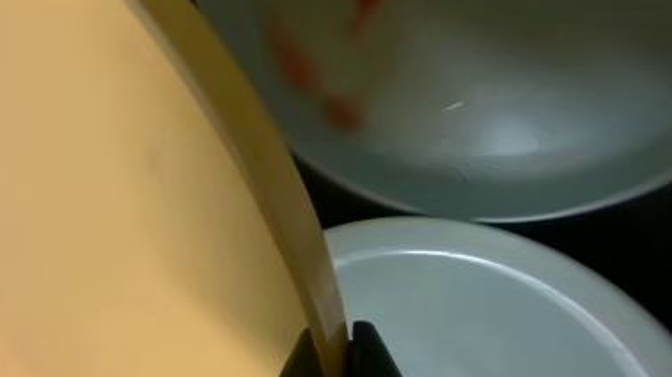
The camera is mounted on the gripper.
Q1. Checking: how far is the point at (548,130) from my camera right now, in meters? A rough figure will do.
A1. Around 0.19 m.

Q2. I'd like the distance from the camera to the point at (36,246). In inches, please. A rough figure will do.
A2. I'd estimate 6 in.

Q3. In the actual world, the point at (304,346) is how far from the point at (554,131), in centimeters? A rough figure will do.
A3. roughly 13 cm

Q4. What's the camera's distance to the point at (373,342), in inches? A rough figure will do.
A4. The point at (373,342) sits about 3 in away.

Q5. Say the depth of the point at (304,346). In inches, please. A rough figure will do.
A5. The depth is 3 in.

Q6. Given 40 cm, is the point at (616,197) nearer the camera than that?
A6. Yes

